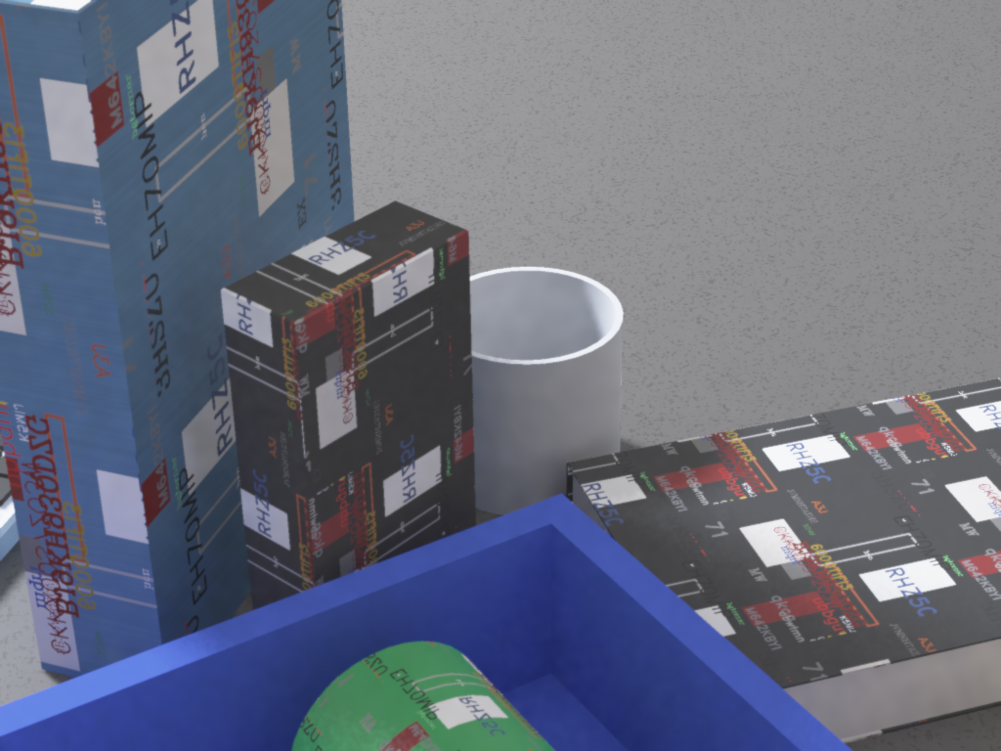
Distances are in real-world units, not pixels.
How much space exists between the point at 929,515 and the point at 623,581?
16.3 centimetres

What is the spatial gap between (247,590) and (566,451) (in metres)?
0.147

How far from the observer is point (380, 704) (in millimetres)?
666

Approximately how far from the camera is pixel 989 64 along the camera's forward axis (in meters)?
1.286

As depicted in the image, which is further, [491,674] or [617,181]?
[617,181]

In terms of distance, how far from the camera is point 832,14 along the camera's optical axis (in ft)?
4.460

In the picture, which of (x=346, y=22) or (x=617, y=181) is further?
(x=346, y=22)

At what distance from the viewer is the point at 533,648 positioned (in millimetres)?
778

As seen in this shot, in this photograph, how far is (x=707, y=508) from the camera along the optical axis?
2.712 ft

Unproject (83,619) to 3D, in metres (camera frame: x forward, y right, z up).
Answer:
(0.777, -0.159, -0.093)

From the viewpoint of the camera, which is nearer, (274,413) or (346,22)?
(274,413)

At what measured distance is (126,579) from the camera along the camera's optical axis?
757 mm

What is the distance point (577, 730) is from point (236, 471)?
169 millimetres

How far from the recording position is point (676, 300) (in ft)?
3.410

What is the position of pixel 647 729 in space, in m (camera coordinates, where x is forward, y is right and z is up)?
(0.735, 0.053, -0.128)

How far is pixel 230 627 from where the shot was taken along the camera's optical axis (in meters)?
0.704

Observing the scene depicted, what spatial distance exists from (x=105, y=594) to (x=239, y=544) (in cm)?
7.2
